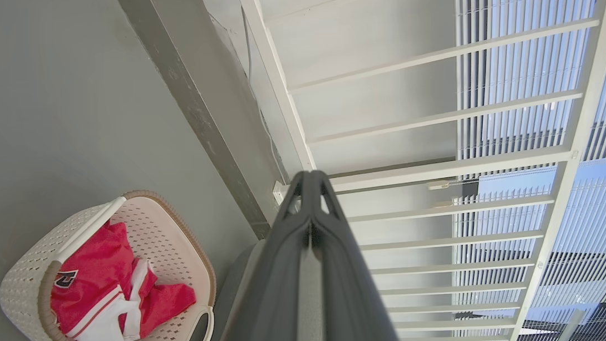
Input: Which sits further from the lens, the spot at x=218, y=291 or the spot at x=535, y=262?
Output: spot at x=535, y=262
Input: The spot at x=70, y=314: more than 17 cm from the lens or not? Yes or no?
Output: Yes
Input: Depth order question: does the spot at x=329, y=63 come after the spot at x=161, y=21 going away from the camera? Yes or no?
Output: Yes
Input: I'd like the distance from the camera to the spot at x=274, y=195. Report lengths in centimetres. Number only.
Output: 107
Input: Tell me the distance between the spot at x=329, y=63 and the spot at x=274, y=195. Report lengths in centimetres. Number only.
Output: 54
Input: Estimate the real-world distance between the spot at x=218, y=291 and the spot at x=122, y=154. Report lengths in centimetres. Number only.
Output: 44
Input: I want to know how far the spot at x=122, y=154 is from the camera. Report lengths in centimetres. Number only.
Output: 54
